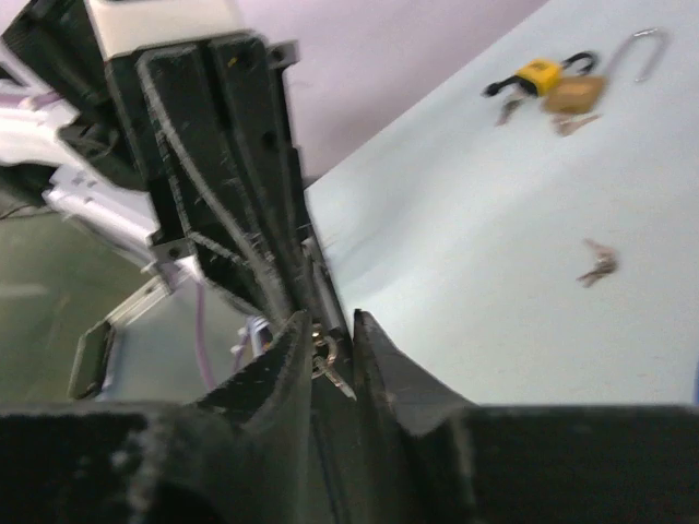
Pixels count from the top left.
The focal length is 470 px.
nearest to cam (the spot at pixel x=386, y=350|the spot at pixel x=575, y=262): The spot at pixel x=386, y=350.
